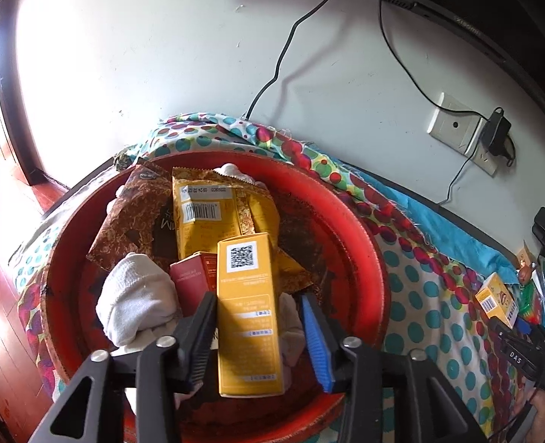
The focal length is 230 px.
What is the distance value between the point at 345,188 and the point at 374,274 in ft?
0.530

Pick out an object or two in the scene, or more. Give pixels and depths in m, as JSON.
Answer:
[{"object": "white cloth", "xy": [135, 303], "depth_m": 0.111}, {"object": "small red box", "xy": [193, 277], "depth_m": 0.136}, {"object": "brown bag", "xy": [130, 220], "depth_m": 0.168}, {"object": "yellow snack bag", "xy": [209, 209], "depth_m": 0.196}, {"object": "QR code", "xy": [241, 257], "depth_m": 0.122}, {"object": "red bowl", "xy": [371, 247], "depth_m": 0.214}]

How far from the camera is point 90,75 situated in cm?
44.3

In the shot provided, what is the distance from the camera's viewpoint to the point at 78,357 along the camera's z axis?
0.367ft

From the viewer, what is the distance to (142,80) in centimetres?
42.6

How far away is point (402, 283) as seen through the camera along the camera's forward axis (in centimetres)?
23.2

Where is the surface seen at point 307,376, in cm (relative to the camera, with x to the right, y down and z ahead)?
(3.0, 12.2, 15.3)

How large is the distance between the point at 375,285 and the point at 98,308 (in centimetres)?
22.6

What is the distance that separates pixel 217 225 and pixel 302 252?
9.8 centimetres

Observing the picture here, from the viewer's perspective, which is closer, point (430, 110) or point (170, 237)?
point (170, 237)

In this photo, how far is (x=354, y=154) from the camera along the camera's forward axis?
0.400m

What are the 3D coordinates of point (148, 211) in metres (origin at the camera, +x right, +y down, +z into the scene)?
(-0.108, -0.010, 0.183)

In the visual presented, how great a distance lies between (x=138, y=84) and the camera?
1.433 feet

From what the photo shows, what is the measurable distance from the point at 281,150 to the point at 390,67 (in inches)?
9.38

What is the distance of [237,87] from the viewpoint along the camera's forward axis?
390mm

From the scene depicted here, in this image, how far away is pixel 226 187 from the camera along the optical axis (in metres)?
0.210

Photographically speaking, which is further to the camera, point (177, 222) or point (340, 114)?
point (340, 114)

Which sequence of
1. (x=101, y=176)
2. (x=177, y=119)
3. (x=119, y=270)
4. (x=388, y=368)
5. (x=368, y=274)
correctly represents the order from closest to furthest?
(x=388, y=368) < (x=119, y=270) < (x=368, y=274) < (x=177, y=119) < (x=101, y=176)
